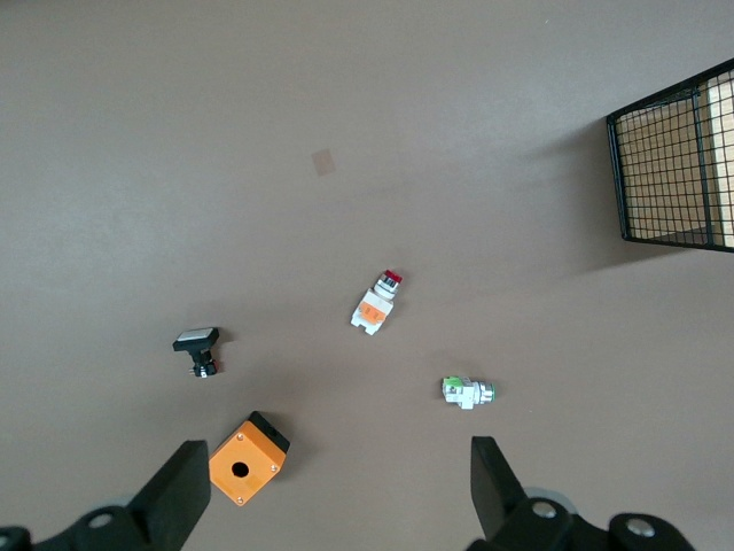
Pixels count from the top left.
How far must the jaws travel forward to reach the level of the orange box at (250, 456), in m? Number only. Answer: 0.376
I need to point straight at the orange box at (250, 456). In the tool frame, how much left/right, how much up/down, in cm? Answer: 14.1 left, 19.2 down
